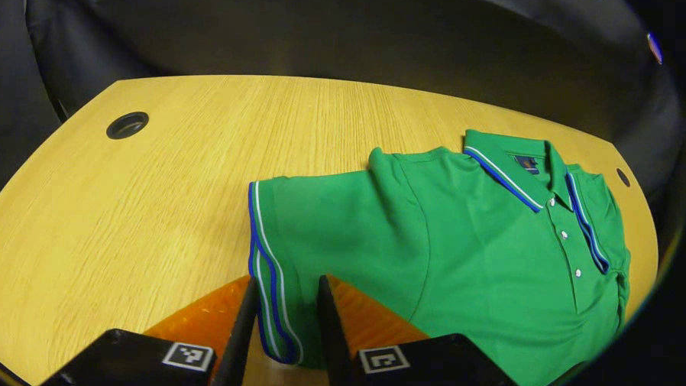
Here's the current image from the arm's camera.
Find the depth of point <360, 329>. In cm, please. A rough figure will do.
Answer: 9 cm
Find the distance between point <172, 341> and the camera. In cm, please. A rough figure will do.
Answer: 6 cm
Given point <389, 299> and point <175, 326>, return the one farther from the camera.
Answer: point <389, 299>
Determine the distance from point <175, 326> to point <360, 329>. In cm, please. A rough figure will do.
Answer: 7 cm
From where this photo was taken, how far away is point <449, 323>? In cm, please. A rough figure will do.
Answer: 13 cm
